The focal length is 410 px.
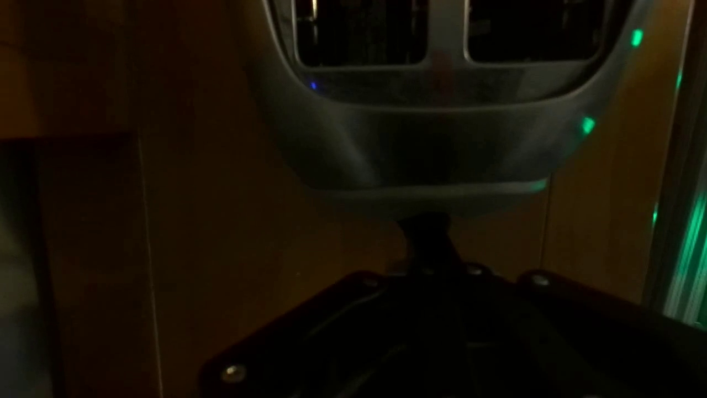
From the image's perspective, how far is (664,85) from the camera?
0.908 feet

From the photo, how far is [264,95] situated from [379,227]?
190 mm

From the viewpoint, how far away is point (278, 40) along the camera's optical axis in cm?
11.3

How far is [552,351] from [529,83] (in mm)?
76

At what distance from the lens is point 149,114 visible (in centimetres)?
28.8

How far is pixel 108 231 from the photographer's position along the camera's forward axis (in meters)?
0.306

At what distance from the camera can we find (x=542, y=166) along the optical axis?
133 mm

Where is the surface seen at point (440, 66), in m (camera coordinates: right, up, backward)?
(0.025, 0.040, -0.120)

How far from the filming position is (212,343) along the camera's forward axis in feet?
1.055

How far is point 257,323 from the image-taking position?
1.043 ft

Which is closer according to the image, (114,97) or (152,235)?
(114,97)

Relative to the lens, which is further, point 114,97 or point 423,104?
point 114,97

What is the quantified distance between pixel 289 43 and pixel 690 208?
0.435 meters

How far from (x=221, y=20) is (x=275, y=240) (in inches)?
6.21

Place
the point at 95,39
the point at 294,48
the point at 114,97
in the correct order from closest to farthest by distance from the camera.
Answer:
the point at 294,48
the point at 95,39
the point at 114,97

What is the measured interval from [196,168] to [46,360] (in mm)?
207

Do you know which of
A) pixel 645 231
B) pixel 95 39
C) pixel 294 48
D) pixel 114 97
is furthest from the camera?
pixel 645 231

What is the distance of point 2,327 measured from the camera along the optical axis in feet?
1.024

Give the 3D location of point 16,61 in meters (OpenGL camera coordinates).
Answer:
(-0.171, 0.070, -0.205)

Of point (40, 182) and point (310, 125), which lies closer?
point (310, 125)

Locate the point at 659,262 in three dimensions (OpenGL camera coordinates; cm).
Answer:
(30.8, -6.2, -41.0)

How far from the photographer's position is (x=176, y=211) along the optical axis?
0.302 metres

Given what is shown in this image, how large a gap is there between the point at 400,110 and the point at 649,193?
0.862ft
